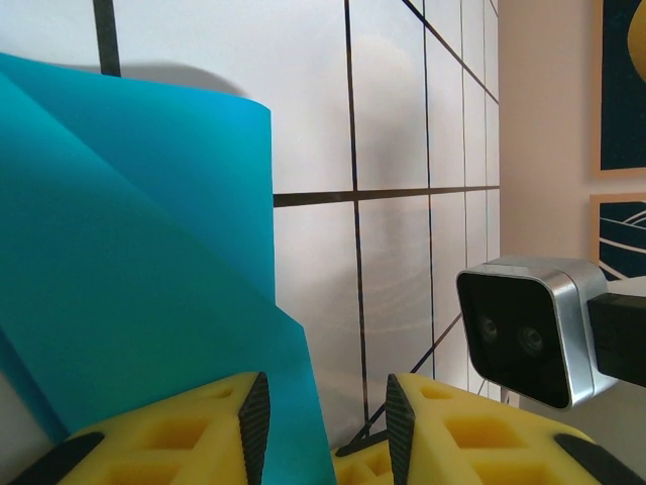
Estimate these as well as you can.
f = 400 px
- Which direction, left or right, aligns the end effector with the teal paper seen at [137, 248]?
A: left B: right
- A
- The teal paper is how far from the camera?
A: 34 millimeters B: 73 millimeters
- B
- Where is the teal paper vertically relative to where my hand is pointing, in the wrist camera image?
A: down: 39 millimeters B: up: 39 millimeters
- B
